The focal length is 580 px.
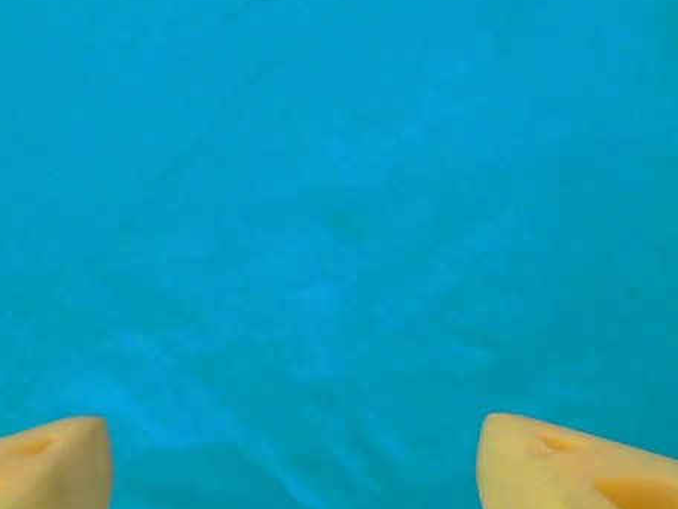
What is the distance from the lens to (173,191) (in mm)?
265

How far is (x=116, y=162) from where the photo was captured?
11.26 inches

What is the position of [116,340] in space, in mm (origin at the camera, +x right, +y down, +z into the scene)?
(-97, 37, 247)

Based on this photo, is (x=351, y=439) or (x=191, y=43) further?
(x=191, y=43)

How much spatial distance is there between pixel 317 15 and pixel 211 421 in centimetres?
18.6

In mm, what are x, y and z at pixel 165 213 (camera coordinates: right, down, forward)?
(-80, -19, 261)

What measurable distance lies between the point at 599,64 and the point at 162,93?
201 mm

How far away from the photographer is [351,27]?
25.7cm

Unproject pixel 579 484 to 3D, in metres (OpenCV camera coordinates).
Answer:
(0.028, 0.027, 0.071)

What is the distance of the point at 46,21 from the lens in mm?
359

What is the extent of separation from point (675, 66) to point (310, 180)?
134 mm

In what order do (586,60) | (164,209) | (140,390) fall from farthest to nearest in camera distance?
1. (164,209)
2. (140,390)
3. (586,60)

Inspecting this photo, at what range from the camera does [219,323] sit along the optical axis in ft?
0.759

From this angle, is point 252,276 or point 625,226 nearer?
point 625,226

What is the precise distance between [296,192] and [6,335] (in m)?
0.164

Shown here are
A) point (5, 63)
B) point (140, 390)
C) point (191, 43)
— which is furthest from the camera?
point (5, 63)

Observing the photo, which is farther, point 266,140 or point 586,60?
point 266,140

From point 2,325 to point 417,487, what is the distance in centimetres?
21.6

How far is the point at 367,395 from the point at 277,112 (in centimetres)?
13.0

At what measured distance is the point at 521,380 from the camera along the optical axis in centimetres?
18.5

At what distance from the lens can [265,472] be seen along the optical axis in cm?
20.6

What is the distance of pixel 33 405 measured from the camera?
254 mm

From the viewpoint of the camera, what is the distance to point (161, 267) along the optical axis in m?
0.252
